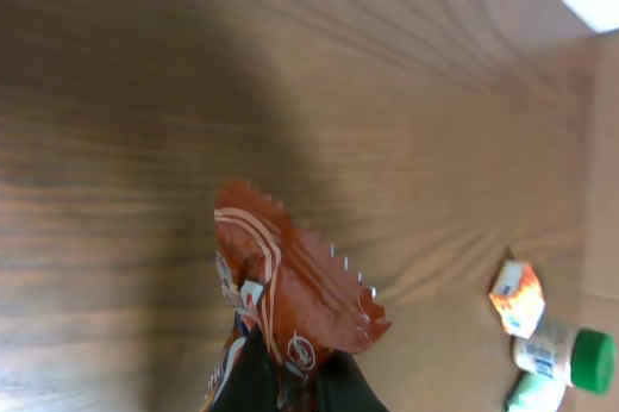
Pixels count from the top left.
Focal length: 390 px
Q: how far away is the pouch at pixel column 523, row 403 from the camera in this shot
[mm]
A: 471
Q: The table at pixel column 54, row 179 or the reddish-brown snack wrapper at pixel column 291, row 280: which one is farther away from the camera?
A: table
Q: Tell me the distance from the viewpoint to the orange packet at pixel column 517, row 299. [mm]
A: 411
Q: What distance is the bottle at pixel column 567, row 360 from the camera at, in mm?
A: 421
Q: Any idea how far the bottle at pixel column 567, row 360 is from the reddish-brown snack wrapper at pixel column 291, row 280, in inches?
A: 19
